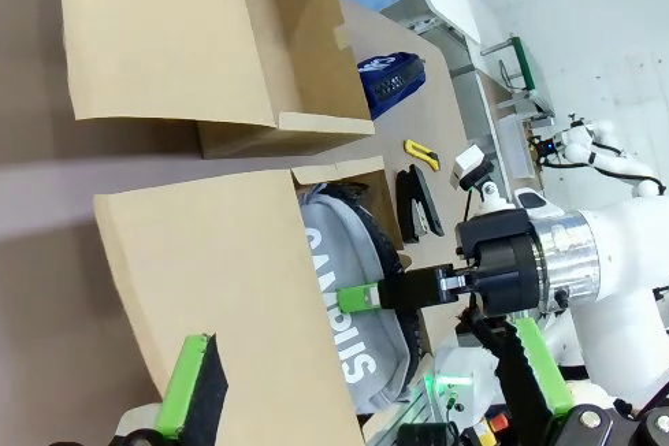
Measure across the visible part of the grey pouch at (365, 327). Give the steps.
Physical size ≈ 20.6 cm
Edges: (322, 193), (390, 403)
Apparent size = √((390 - 322)² + (403 - 193)²) = 221 px
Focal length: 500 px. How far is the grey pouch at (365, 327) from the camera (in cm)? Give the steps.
Depth = focal length · physical size / apparent size = 500 · 20.6 / 221 = 46.6 cm
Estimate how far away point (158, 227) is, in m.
0.246
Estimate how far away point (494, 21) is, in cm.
221.8
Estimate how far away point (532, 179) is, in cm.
240.3
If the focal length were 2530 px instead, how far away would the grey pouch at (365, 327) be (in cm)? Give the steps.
Depth = focal length · physical size / apparent size = 2530 · 20.6 / 221 = 235.8 cm
